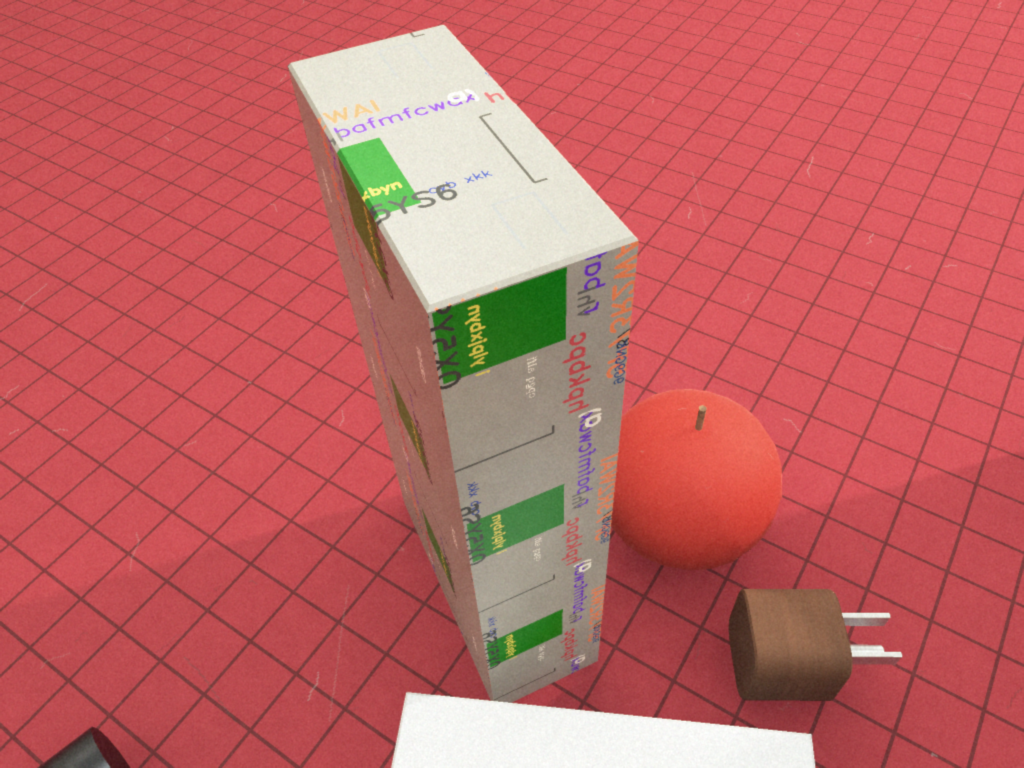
Camera-to-charger @ (797, 644) range?
Answer:
It's 24.1 centimetres away.
Camera-to-box @ (481, 338) range?
Answer:
It's 13.5 centimetres away.
Camera-to-surface at (564, 291) range?
Answer:
It's 13.6 centimetres away.
Camera-to-surface at (190, 244) range?
Answer:
It's 43.1 centimetres away.
Camera-to-surface at (459, 624) range?
Answer:
It's 27.5 centimetres away.
Camera-to-surface at (616, 579) range?
Answer:
It's 29.3 centimetres away.
Who's closer to the camera, the surface at (130, 263) or the surface at (543, 683)?
Answer:
The surface at (543, 683).
What is the distance between the charger @ (797, 644) and the box @ (481, 338), measured point to point?
Answer:
16.4 centimetres
